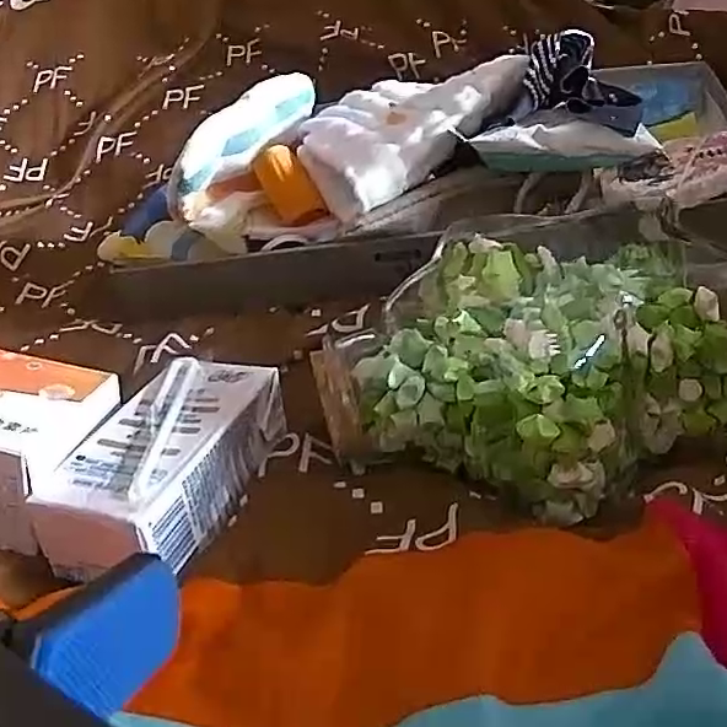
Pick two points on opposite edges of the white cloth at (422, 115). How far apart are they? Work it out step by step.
Real size ≈ 12.6 cm
Endpoints: (313, 181), (523, 55)
Apparent size = √((523 - 313)² + (181 - 55)²) = 245 px
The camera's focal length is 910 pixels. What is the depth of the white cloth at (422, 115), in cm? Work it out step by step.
Distance from the camera = focal length × real size / apparent size = 910 × 12.6 / 245 = 46.8 cm
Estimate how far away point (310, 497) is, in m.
0.337
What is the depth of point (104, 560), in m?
0.294
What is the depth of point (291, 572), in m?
0.304
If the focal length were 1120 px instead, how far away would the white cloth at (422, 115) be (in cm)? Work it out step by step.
Distance from the camera = focal length × real size / apparent size = 1120 × 12.6 / 245 = 57.6 cm
